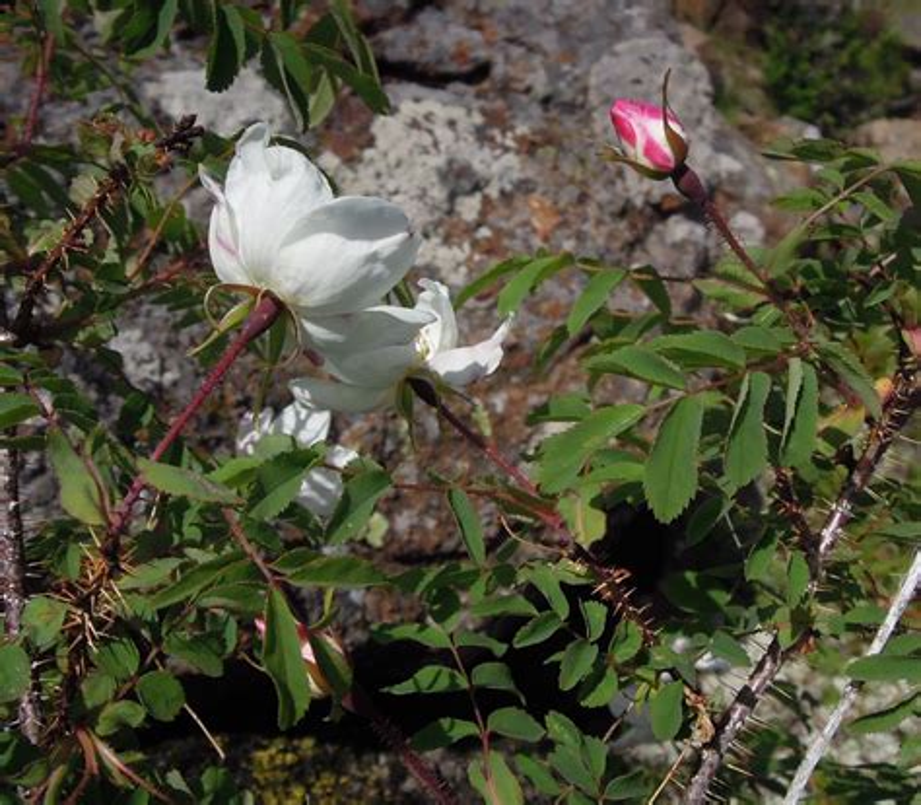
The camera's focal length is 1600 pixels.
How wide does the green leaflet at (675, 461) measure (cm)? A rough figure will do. 1cm.
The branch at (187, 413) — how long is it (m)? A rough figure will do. 0.06m.
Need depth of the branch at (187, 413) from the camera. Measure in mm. 296mm.
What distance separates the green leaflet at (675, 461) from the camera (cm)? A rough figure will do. 33cm.
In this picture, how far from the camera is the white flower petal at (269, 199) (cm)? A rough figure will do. 30cm.
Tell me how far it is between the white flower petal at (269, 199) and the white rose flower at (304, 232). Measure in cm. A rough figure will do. 1cm.
